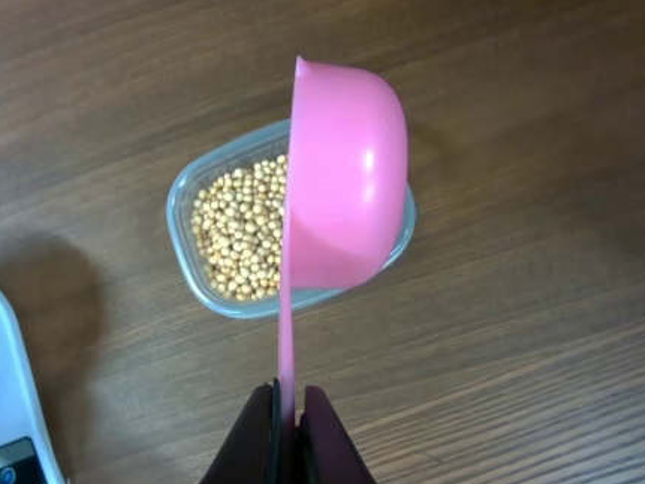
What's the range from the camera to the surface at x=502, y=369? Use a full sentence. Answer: Seen from the camera, the surface at x=502, y=369 lies at a depth of 37.4 centimeters.
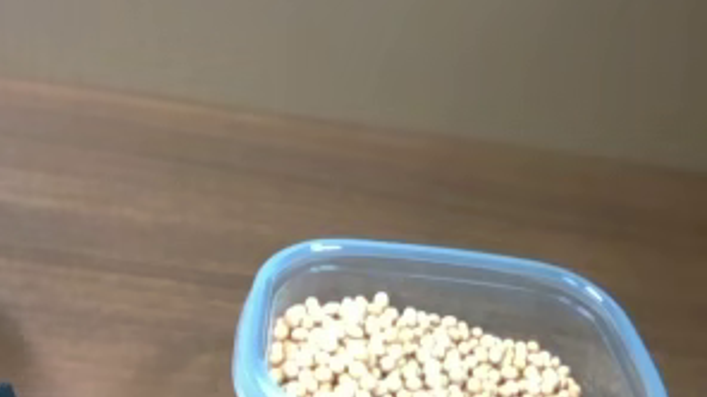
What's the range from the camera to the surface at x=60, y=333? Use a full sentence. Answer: Seen from the camera, the surface at x=60, y=333 lies at a depth of 37.8 centimeters.
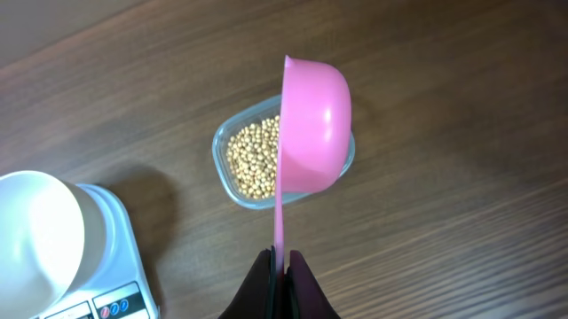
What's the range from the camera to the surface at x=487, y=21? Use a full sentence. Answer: Seen from the camera, the surface at x=487, y=21 lies at a depth of 40.7 centimeters.
